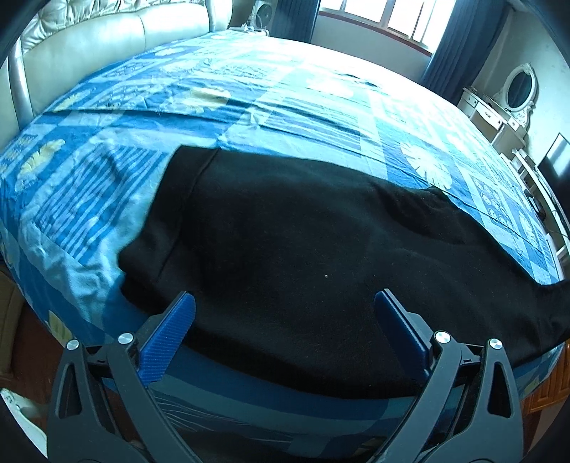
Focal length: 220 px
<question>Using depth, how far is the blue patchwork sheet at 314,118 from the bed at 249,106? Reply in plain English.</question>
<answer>A straight line from the blue patchwork sheet at 314,118 to the bed at 249,106 would be 0.109 metres long.</answer>
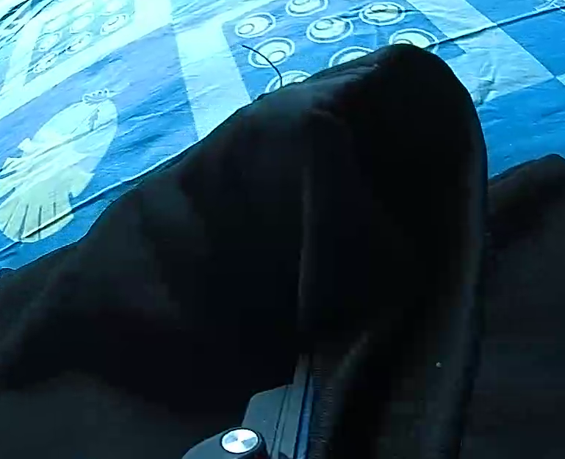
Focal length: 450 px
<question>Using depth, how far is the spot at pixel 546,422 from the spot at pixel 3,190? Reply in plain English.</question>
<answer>A straight line from the spot at pixel 546,422 to the spot at pixel 3,190 would be 0.385 metres long.</answer>
